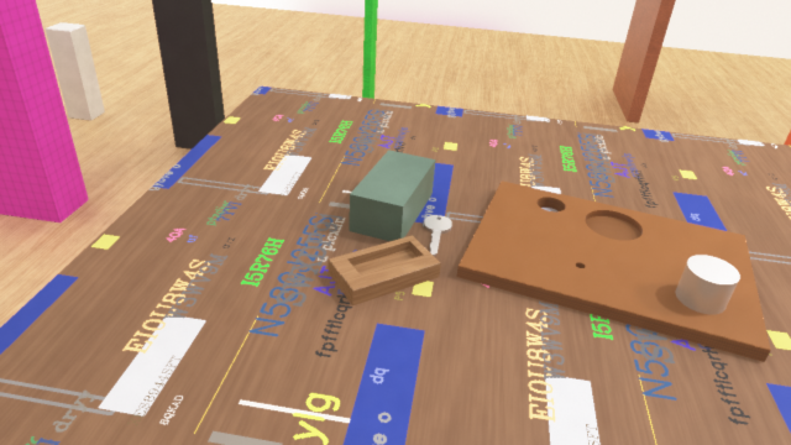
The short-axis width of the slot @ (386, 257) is 19 millimetres.
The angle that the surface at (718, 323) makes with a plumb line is 90 degrees.
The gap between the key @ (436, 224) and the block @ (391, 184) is 8 millimetres.
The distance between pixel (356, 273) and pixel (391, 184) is 93 millimetres.
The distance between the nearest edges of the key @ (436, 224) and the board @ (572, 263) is 21 millimetres.
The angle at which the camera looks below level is 33 degrees.
